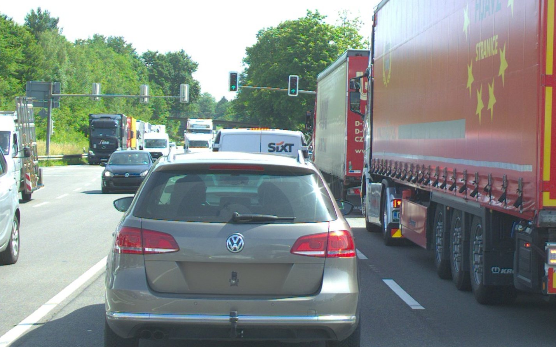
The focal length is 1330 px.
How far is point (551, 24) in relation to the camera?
10058mm

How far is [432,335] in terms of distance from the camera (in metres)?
11.0

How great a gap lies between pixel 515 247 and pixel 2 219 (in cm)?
596

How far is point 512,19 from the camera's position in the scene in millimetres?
11724

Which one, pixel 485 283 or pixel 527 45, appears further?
pixel 485 283

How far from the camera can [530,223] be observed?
10.9 metres

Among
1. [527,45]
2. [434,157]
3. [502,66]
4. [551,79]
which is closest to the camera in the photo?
[551,79]

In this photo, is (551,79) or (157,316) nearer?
(157,316)

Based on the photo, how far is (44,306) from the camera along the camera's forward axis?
40.8 feet

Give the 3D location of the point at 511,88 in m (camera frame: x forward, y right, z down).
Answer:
(11.66, 2.05, -0.74)

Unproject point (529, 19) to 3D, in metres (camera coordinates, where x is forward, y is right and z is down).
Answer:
(11.03, 2.09, -1.27)

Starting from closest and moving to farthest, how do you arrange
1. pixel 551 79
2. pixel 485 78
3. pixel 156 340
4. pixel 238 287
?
1. pixel 238 287
2. pixel 156 340
3. pixel 551 79
4. pixel 485 78

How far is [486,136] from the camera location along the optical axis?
1295cm

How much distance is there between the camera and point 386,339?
35.0ft

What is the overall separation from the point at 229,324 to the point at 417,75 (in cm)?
1062

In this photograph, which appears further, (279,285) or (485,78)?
(485,78)

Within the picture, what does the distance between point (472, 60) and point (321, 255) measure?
5835 mm

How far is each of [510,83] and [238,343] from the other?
4376mm

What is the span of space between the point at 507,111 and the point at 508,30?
737mm

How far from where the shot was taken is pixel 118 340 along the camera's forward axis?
29.5 ft

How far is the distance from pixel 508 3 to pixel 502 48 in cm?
42

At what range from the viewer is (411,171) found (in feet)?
62.5

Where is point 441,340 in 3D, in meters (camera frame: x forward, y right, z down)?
(10.68, 1.31, 1.33)
